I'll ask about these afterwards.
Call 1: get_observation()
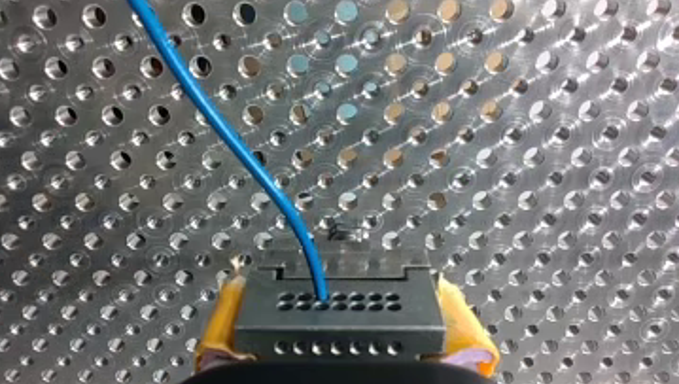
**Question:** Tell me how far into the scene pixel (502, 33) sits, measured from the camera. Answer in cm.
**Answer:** 23.2 cm

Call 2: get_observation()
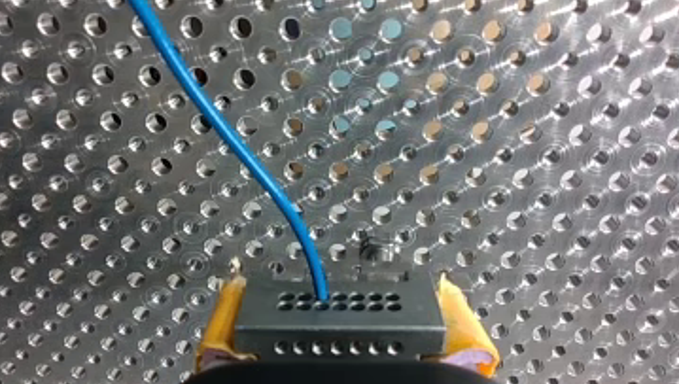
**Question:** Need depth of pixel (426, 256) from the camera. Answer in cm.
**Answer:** 27.3 cm

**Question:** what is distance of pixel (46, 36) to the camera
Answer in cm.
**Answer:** 24.1 cm

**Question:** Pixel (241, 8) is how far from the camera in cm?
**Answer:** 23.3 cm

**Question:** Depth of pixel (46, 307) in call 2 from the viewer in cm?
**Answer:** 29.4 cm

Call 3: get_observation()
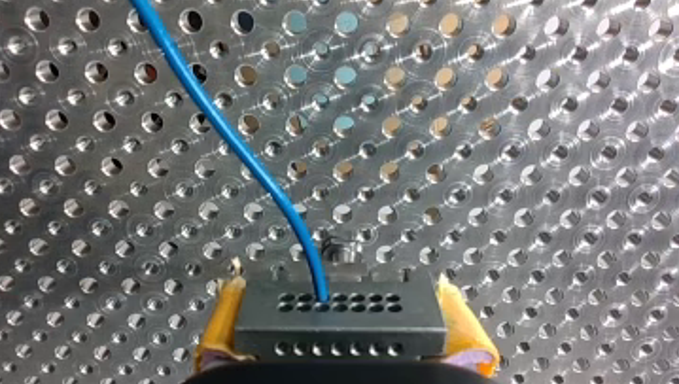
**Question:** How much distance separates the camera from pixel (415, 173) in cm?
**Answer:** 24.9 cm

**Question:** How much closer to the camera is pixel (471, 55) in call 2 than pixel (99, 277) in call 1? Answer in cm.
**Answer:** 4.4 cm

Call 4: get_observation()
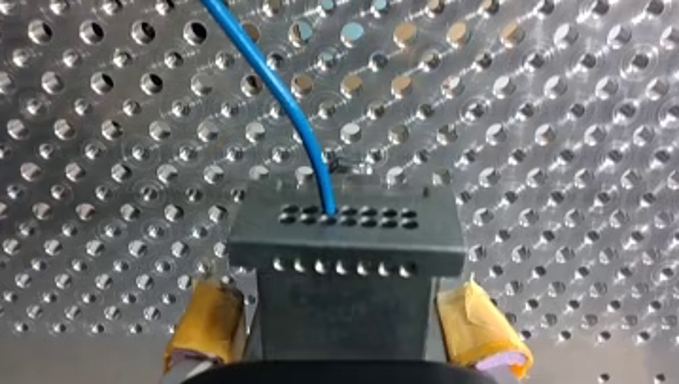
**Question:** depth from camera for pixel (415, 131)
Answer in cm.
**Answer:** 24.2 cm

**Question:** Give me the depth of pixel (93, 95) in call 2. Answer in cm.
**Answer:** 25.0 cm

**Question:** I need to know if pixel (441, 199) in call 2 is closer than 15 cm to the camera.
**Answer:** No

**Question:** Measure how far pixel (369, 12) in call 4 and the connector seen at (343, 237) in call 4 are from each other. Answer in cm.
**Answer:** 13.4 cm

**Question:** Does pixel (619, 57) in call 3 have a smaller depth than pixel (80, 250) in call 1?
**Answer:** Yes

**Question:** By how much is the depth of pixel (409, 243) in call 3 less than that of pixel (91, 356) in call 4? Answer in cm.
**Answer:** 4.5 cm

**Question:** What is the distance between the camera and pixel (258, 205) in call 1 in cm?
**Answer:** 26.4 cm

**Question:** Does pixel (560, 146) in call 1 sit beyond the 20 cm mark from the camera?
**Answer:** Yes

